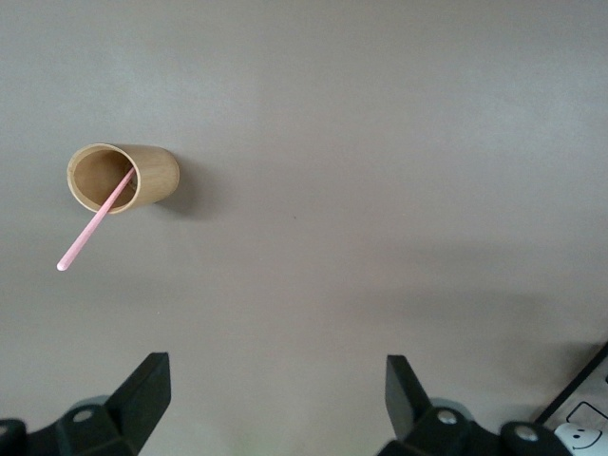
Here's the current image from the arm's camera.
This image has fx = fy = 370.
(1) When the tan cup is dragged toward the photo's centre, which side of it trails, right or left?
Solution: left
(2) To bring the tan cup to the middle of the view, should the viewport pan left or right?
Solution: left
